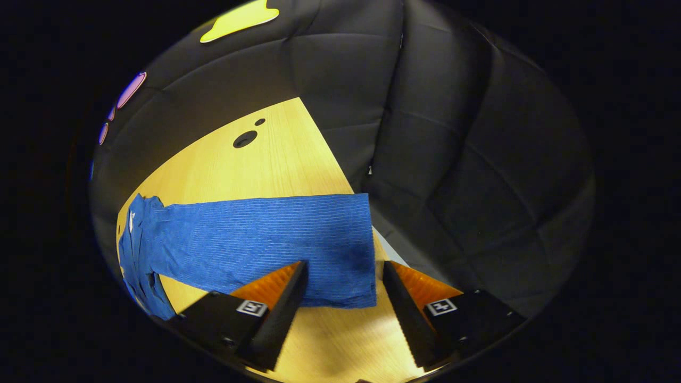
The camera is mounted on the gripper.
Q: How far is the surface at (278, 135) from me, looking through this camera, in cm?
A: Its depth is about 27.5 cm.
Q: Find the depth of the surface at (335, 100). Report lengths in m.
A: Its depth is about 0.409 m.
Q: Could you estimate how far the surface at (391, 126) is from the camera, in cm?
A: It's about 49.4 cm away.
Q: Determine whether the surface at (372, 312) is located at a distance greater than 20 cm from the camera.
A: nope
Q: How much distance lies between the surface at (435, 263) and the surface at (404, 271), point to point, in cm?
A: 68.3 cm or so.
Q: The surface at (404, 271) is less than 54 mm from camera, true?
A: nope
